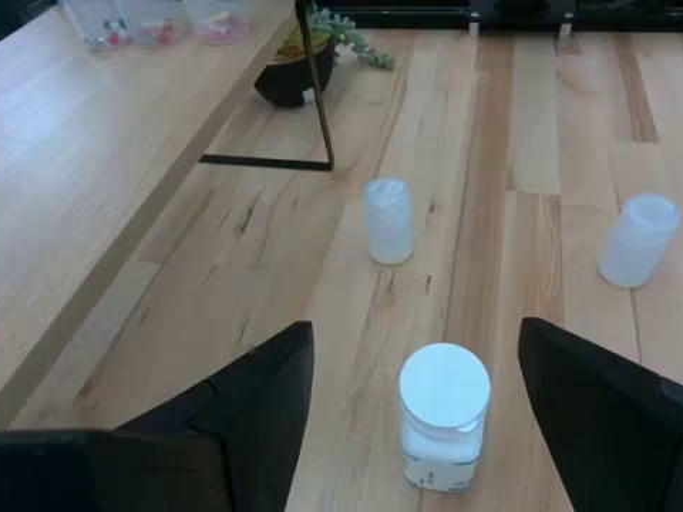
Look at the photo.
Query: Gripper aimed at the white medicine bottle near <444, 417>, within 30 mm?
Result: No
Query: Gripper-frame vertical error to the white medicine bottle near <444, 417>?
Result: 71 mm down
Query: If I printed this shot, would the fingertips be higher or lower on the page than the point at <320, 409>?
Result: Higher
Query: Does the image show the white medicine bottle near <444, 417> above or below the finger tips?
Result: Below
